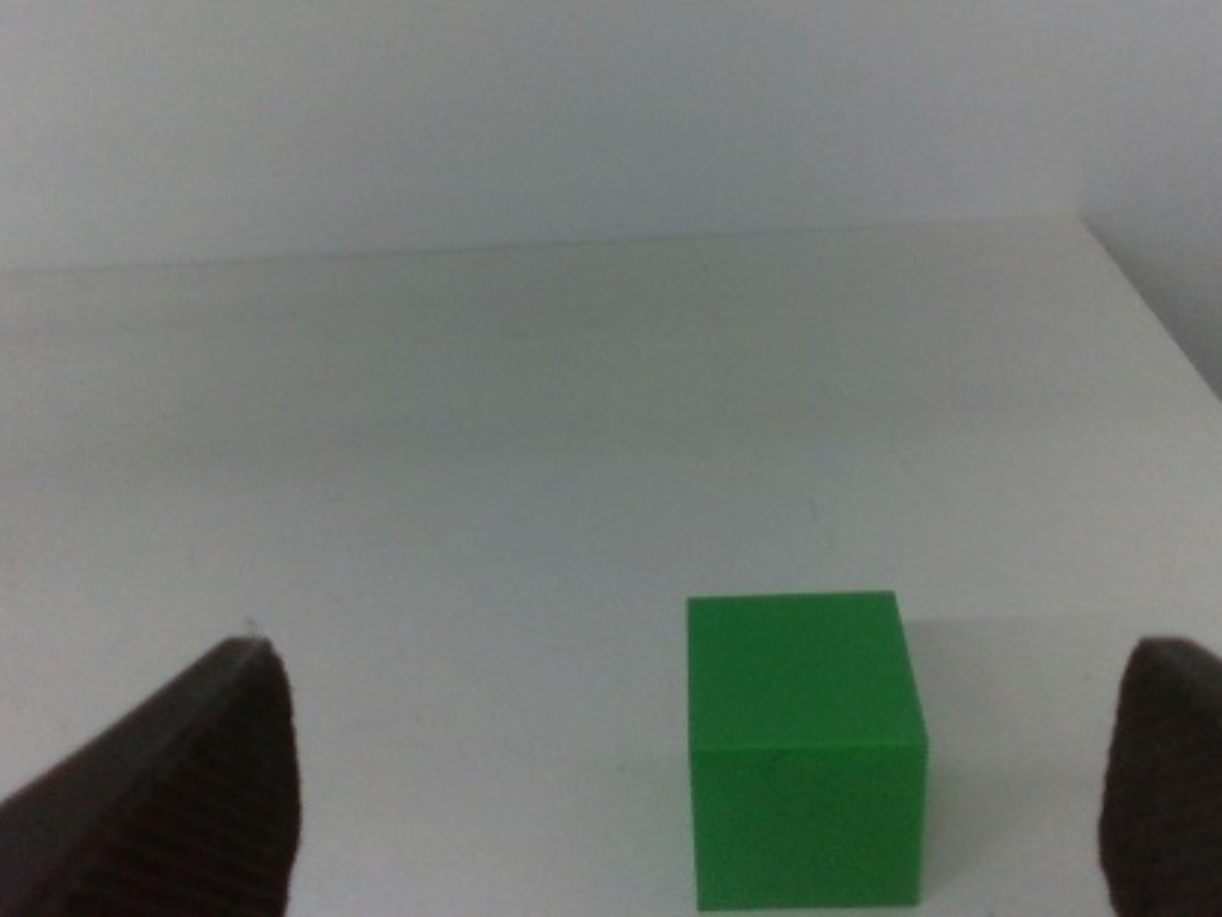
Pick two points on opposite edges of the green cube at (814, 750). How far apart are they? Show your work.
True size: about 5.0 cm
Edge pixels: (688, 754), (926, 748)
Size in pixels = sqrt((926 - 688)^2 + (754 - 748)^2) = 238 px
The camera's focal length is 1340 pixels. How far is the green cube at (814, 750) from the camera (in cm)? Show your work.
Distance from the camera = focal length * true size / size in pixels = 1340 * 5.0 / 238 = 28.2 cm
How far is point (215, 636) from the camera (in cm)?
41.0
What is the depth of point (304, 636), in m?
0.409
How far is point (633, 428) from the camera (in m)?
0.504
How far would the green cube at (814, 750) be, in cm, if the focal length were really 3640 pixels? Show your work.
Distance from the camera = focal length * true size / size in pixels = 3640 * 5.0 / 238 = 76.5 cm
